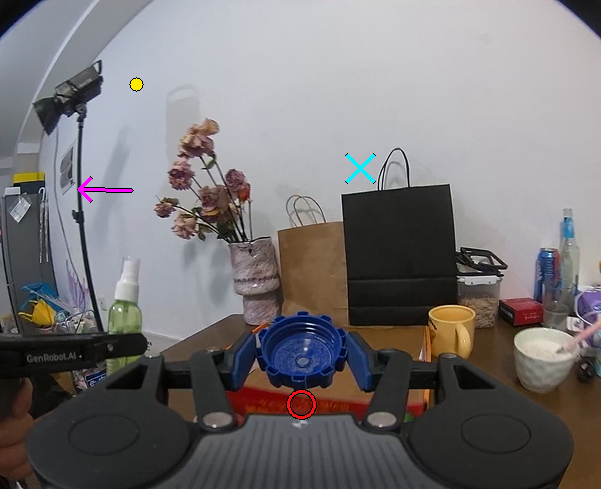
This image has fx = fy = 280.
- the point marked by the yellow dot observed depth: 1004 mm
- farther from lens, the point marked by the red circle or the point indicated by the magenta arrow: the point indicated by the magenta arrow
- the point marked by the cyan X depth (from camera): 693 mm
